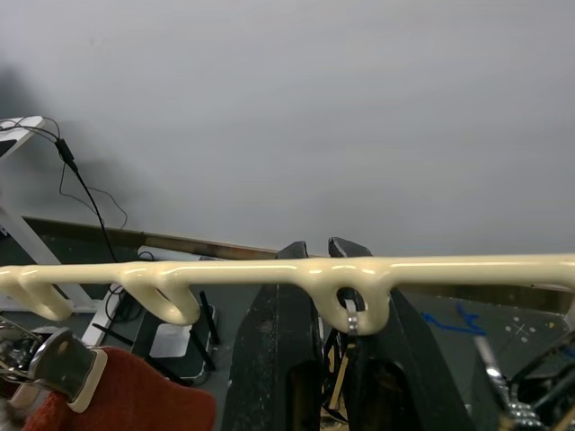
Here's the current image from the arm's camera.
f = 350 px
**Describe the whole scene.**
A cream-coloured bar with looped openings runs across the view, with black gripper fingers around its middle. A reddish-brown cloth hangs at the lower left from a metal clip. Behind are a plain grey wall, a dark floor, and some white and black items with cables on the left.

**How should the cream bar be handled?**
Grip it near the middle and keep it level.

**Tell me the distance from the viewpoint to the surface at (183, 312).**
0.074 metres

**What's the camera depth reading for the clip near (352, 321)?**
0.066 metres

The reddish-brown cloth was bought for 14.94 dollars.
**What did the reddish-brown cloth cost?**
14.94 dollars

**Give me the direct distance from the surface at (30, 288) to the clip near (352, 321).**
0.068 metres

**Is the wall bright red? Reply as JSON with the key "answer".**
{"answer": "no"}

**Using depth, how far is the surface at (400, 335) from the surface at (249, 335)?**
0.028 metres

